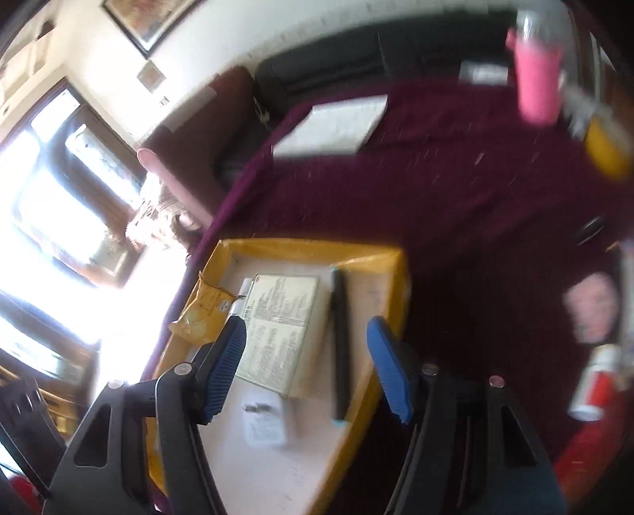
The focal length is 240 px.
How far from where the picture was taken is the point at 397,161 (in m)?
0.292

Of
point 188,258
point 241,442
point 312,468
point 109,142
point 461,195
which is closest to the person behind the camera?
point 312,468

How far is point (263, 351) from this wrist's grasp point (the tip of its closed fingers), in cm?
7.9

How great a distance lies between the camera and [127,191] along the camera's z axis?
2.339 m

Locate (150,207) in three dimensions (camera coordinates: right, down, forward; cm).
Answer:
(-139.6, -48.0, 186.0)

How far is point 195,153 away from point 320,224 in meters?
1.153

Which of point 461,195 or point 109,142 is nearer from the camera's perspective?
point 461,195

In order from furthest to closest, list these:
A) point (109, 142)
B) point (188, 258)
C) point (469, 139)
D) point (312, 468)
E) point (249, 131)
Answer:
point (109, 142)
point (188, 258)
point (249, 131)
point (469, 139)
point (312, 468)

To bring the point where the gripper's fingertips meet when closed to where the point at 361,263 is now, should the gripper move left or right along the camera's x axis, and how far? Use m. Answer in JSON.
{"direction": "right", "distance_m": 0.048}

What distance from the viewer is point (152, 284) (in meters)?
1.940

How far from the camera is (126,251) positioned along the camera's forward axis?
239.4 centimetres

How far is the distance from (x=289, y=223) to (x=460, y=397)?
290mm

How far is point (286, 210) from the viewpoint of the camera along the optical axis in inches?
13.43

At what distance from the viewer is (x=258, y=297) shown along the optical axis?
220mm

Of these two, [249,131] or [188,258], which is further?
[188,258]

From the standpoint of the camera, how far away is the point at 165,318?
330mm

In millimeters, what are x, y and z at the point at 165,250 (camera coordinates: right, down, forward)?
(-1338, -91, 2081)

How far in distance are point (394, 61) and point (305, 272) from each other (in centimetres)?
121.1

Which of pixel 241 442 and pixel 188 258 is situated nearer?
pixel 241 442

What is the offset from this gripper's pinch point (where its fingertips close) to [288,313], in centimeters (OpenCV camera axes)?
(-1.5, 0.7, 6.7)

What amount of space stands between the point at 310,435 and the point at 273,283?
0.142m

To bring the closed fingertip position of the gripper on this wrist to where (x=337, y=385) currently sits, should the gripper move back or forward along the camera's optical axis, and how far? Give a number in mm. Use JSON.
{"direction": "forward", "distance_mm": 46}

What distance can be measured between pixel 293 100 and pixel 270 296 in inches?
54.33

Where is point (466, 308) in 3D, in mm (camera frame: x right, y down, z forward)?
(136, 40, 169)

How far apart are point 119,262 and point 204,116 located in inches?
89.40

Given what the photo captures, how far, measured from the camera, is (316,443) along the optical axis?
0.162m

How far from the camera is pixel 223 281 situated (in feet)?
0.955
